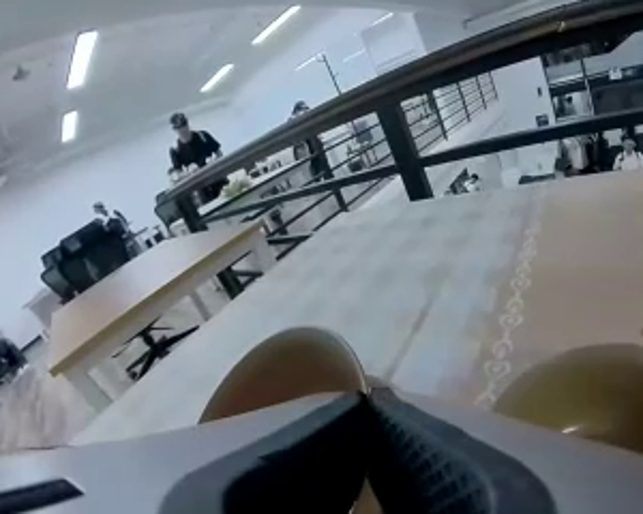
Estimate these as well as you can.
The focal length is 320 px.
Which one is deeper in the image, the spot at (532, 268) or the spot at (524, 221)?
spot at (524, 221)
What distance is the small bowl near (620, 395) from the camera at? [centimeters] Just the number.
12.0
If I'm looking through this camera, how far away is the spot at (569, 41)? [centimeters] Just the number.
40.4
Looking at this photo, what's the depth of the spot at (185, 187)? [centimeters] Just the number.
161.3
